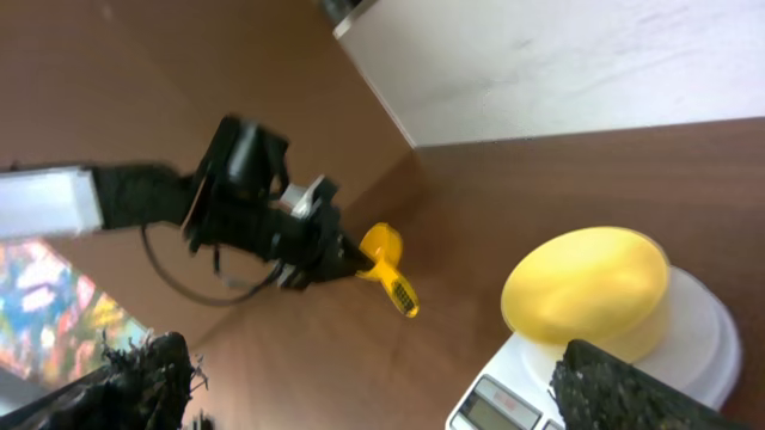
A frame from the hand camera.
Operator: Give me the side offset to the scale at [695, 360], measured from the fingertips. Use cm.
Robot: Right: 20.2cm
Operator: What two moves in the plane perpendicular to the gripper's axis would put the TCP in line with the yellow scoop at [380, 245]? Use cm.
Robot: Left: 0.1cm and down: 14.7cm
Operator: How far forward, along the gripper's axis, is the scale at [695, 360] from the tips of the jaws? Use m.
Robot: 0.116m
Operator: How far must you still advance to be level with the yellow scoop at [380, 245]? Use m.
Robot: 0.319m
